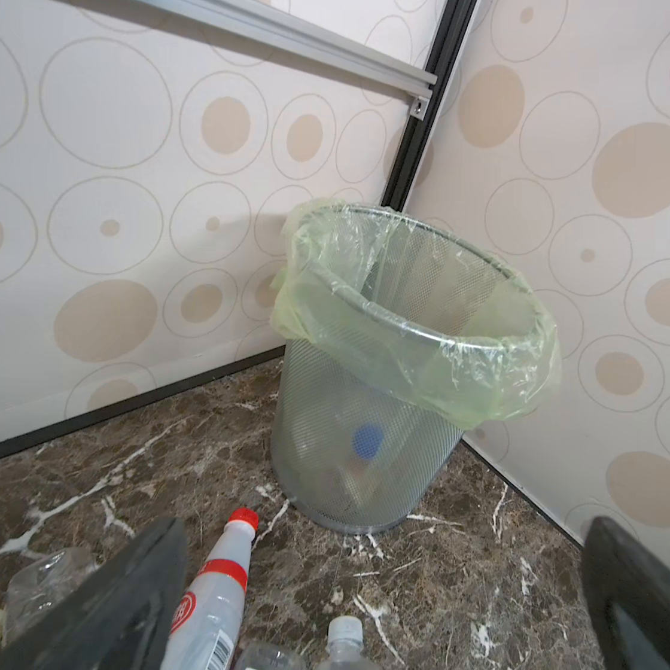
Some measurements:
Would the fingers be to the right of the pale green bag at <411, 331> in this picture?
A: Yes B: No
B
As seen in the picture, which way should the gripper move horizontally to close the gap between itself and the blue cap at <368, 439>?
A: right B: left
B
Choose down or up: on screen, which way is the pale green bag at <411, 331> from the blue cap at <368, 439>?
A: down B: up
B
